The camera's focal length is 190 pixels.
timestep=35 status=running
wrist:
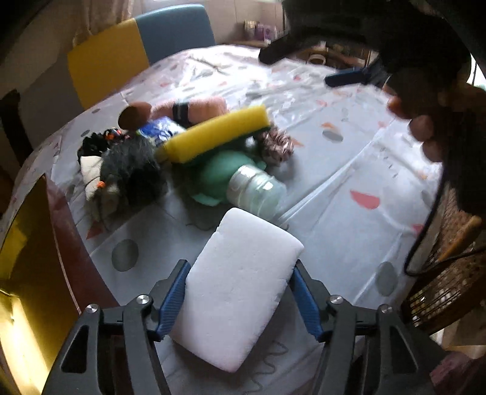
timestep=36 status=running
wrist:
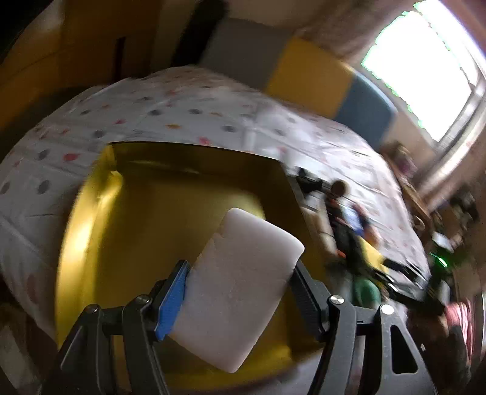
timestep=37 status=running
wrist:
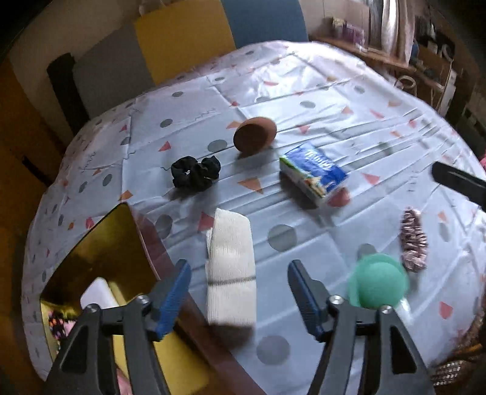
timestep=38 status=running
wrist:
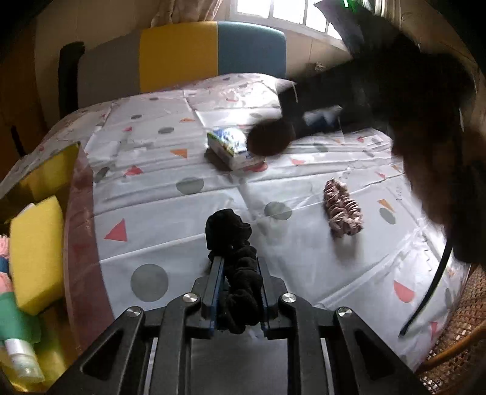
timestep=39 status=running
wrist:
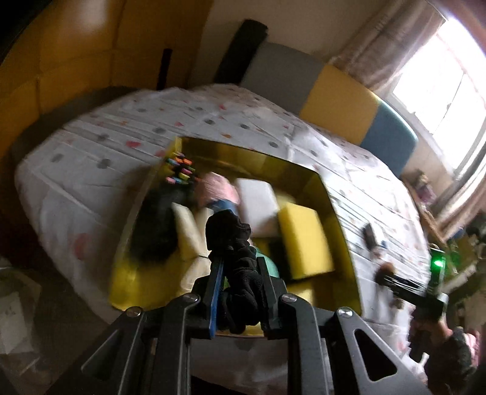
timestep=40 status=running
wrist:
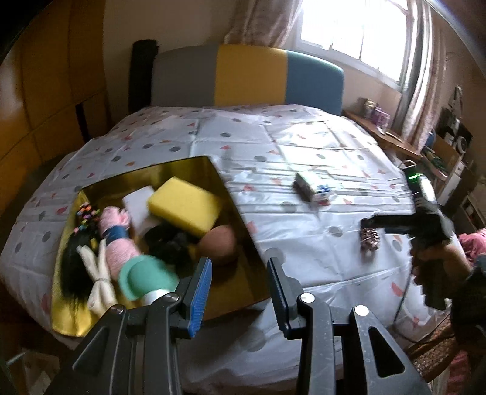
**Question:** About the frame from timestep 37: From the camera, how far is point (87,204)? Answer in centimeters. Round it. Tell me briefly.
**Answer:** Somewhere near 27 centimeters.

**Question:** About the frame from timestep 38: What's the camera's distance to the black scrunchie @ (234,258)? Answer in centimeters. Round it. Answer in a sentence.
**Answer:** I'd estimate 12 centimeters.

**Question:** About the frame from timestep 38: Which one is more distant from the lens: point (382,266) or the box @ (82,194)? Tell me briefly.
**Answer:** The box @ (82,194), by depth.

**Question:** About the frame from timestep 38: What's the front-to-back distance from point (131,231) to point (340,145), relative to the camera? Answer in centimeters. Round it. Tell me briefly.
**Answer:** Around 17 centimeters, I think.

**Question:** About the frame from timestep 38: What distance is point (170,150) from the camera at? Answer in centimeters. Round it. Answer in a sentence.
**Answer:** I'd say 25 centimeters.

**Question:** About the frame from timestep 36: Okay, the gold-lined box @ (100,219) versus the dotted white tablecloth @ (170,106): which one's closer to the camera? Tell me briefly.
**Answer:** The gold-lined box.

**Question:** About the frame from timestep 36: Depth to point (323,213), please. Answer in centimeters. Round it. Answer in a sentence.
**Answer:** It's roughly 29 centimeters from the lens.

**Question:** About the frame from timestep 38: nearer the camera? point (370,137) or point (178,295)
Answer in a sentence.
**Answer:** I'd say point (178,295).

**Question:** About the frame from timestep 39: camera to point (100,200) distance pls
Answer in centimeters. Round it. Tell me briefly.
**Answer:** 22 centimeters from the camera.

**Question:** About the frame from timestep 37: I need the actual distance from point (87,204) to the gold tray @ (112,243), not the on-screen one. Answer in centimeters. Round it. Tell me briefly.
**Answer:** roughly 15 centimeters

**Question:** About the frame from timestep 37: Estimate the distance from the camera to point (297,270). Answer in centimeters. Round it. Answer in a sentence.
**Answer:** It's roughly 10 centimeters from the lens.

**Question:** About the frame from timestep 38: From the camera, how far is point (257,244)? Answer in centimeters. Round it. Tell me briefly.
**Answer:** Somewhere near 16 centimeters.

